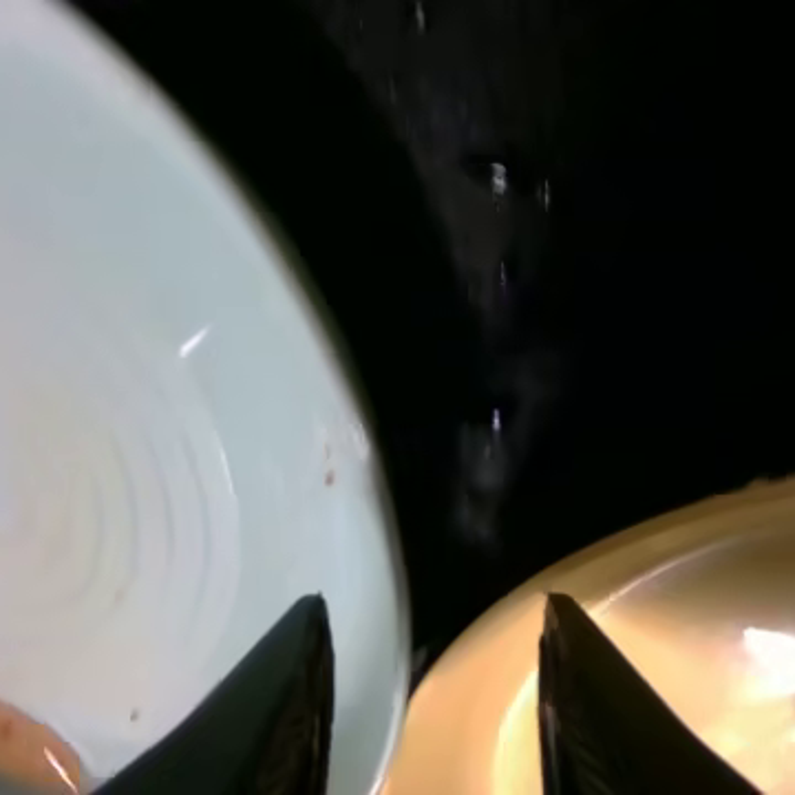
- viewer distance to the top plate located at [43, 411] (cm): 12.4
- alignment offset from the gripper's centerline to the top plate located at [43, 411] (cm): left 6.7 and up 1.7
